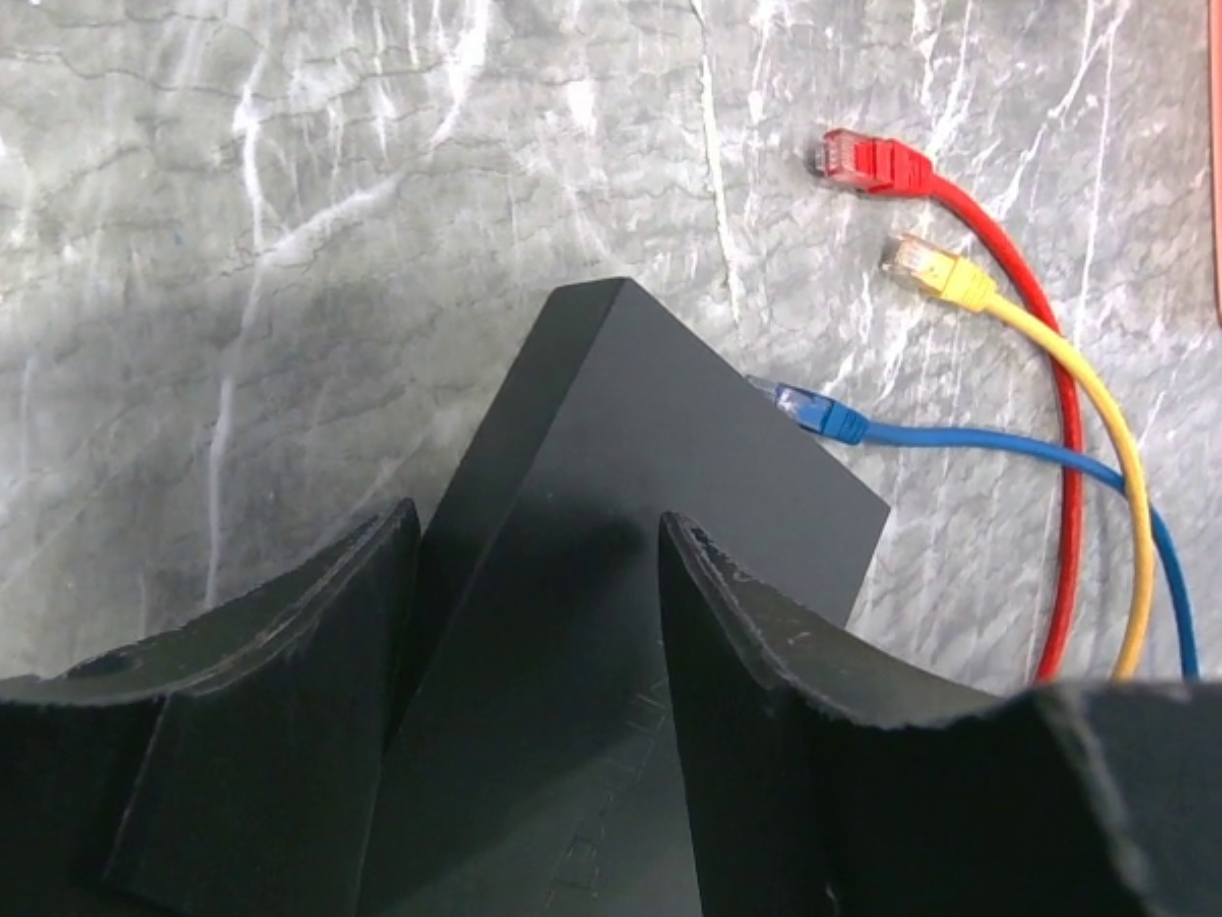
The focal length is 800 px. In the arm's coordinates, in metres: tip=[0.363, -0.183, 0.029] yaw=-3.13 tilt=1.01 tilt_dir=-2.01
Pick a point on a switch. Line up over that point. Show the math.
Switch: pixel (633, 470)
Spot straight below the gripper: (536, 528)
Error right in the picture ≈ 0.018 m
Error up in the picture ≈ 0.011 m
Picture right, in the arm's axes = (cos(yaw), sin(yaw)) = (cos(-3.13), sin(-3.13)) = (-1.000, -0.012)
Picture up, in the arm's axes = (-sin(yaw), cos(yaw)) = (0.012, -1.000)
Move = error right · picture right + error up · picture up = 0.018 · (-1.000, -0.012) + 0.011 · (0.012, -1.000) = (-0.018, -0.011) m
New position = tip + move = (0.363, -0.183) + (-0.018, -0.011) = (0.345, -0.194) m
Distance to move = √((-0.018)² + (-0.011)²) = 0.021 m
Lined up to begin with (within 0.02 m)? 0.021 ≥ 0.02, so no
